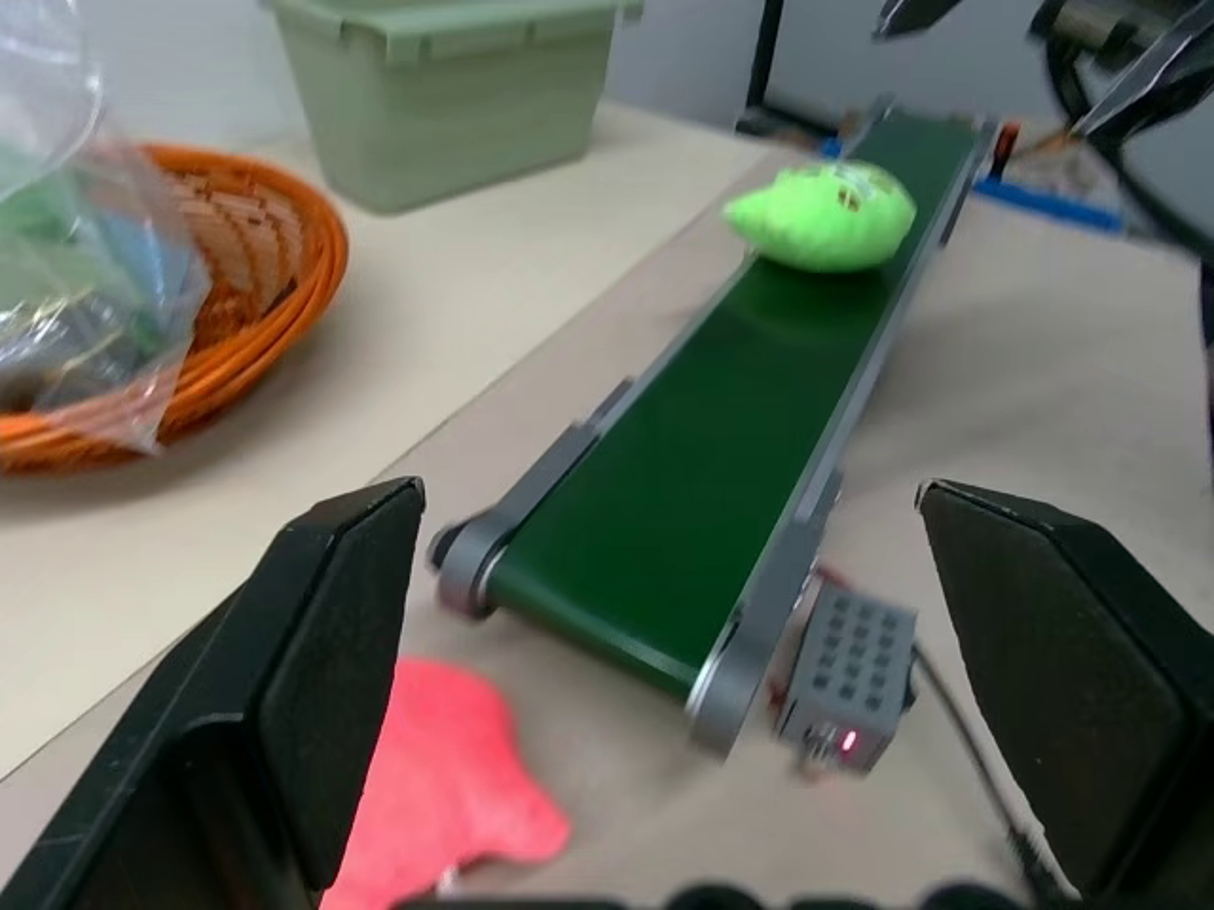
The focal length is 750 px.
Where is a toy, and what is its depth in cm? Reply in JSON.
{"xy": [826, 211], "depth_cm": 38.8}
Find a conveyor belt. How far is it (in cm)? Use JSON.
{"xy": [721, 476], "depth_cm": 29.0}
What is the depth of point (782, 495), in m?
0.29
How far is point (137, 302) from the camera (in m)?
0.31
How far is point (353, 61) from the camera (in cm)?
48.2
